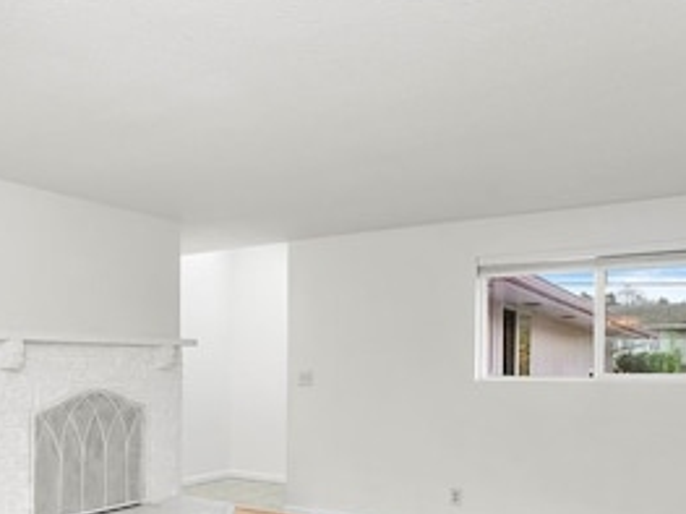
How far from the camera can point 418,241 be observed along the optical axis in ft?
19.6

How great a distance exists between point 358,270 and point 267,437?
283cm

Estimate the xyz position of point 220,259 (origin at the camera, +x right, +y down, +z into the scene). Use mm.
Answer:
(-1460, 36, 8473)

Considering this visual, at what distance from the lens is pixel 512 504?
541cm

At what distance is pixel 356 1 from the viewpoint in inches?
90.4

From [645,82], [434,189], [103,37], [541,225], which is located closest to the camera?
[103,37]

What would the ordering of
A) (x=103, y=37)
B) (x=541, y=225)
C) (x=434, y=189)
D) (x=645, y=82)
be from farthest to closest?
(x=541, y=225)
(x=434, y=189)
(x=645, y=82)
(x=103, y=37)

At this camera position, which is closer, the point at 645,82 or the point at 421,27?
the point at 421,27

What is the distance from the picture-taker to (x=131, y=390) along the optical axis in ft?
15.2

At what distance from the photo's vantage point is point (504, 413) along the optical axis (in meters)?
5.53

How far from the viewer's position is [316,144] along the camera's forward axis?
3.70 m

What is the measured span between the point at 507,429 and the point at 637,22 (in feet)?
11.3

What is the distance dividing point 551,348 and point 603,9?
11.6ft

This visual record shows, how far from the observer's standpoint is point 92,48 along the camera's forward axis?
242cm

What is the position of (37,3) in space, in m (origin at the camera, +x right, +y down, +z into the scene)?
(-0.89, -0.74, 2.09)

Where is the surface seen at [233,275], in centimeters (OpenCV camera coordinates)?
(-131, 22, 850)

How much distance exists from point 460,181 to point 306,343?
2.21 meters

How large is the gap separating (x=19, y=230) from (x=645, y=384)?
408 centimetres

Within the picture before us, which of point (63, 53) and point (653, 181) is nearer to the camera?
point (63, 53)

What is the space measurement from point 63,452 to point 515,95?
2.97 m

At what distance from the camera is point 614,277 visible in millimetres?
5535

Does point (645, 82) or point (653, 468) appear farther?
point (653, 468)

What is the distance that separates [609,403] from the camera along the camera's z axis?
17.4 feet
